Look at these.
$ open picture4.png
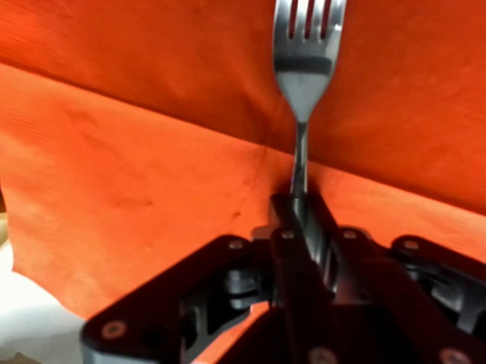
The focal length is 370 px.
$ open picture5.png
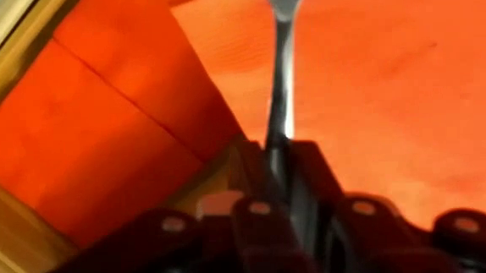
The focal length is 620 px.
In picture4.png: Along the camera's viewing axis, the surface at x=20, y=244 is twenty centimetres out.
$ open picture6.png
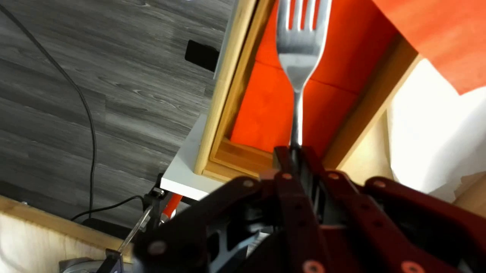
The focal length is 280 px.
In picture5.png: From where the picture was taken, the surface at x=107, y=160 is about forty-one centimetres away.
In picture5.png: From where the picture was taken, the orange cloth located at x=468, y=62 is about twenty-two centimetres away.
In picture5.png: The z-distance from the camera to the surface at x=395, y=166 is twenty-four centimetres.
